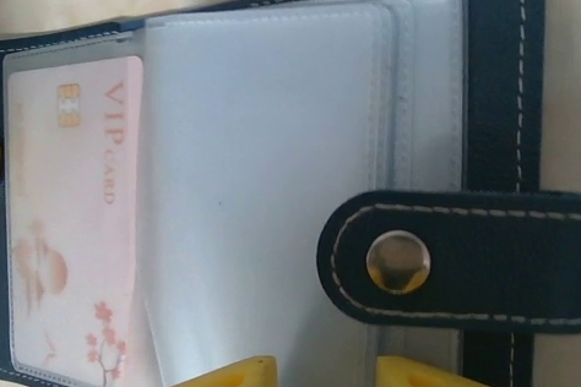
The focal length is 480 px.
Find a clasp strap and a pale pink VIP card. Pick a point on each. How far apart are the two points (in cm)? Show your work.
Clasp strap: at (471, 266), depth ≈ 7.9 cm
Pale pink VIP card: at (66, 230), depth ≈ 14.5 cm
Gap in the image plane ≈ 10.2 cm
Depth gap = 14.5 − 7.9 = 6.6 cm
Total distance = √(gap in the image plane² + depth gap²) = √(10.2² + 6.6²) = 12.1 cm
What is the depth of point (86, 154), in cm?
13.8
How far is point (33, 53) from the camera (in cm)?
14.3
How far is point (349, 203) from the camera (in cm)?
8.2
